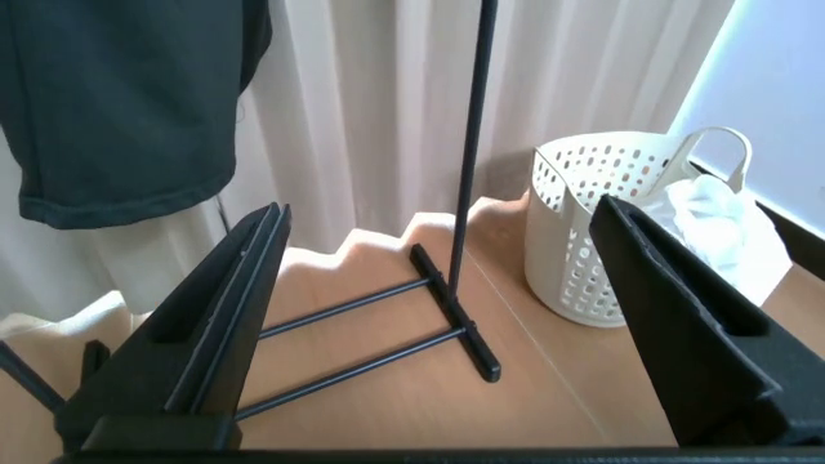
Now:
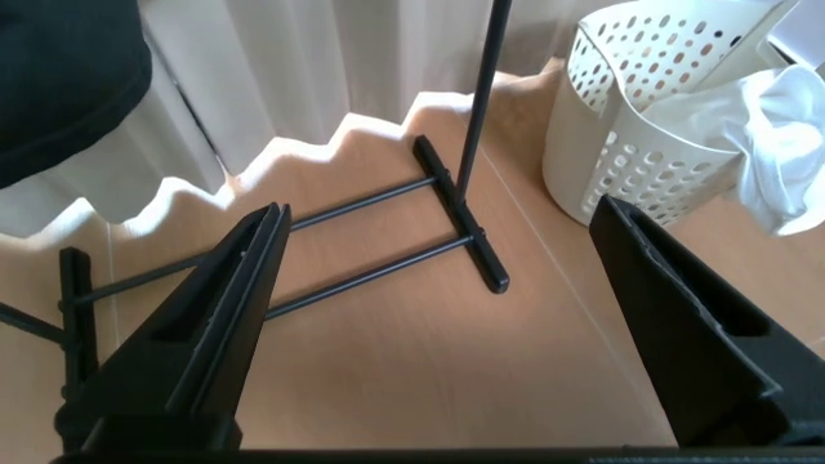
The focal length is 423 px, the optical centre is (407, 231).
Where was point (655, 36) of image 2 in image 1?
[603, 161]
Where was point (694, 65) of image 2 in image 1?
[639, 182]
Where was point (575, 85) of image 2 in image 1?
[539, 194]
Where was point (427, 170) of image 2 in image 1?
[422, 274]
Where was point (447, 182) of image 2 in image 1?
[441, 282]
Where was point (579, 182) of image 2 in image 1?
[555, 276]
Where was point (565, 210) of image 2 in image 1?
[548, 306]
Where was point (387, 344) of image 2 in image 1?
[386, 431]
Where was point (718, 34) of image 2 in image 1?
[651, 158]
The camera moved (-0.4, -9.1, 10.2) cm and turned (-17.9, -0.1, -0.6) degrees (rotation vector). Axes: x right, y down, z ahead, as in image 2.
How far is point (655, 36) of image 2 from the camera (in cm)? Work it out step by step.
In image 1: (603, 161)
Lens distortion: small
Corrected for the turn = (603, 161) rotated by (17.9, 0.1, 0.6) degrees = (627, 15)
Parallax in x = 627 - 655 = -28 px
Pixels from centre = 627 - 407 = 220 px
Depth = (focal length × move right - pixels from centre × move ahead) / parallax = (423 × (-0.4) - 220 × 10.2) / (-28) = (-169.2 - 2244) / (-28) = -2413.2 / (-28) = 86.2 cm
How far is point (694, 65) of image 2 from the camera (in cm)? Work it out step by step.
In image 1: (639, 182)
Lens distortion: small
Corrected for the turn = (639, 182) rotated by (17.9, 0.1, 0.6) degrees = (662, 41)
Parallax in x = 662 - 694 = -32 px
Pixels from centre = 662 - 407 = 255 px
Depth = (focal length × move right - pixels from centre × move ahead) / parallax = (423 × (-0.4) - 255 × 10.2) / (-32) = (-169.2 - 2601) / (-32) = -2770.2 / (-32) = 86.6 cm
